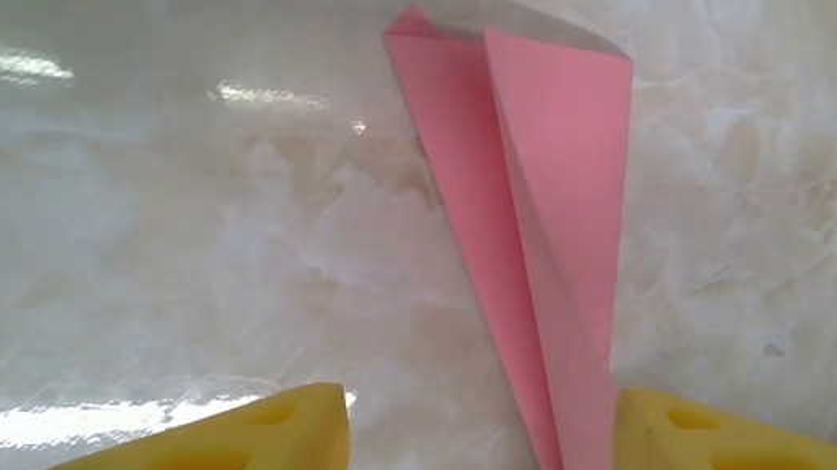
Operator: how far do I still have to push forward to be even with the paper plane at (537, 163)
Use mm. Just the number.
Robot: 105
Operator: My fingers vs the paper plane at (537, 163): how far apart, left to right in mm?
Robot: right by 16
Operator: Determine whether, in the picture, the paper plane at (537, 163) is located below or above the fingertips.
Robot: above
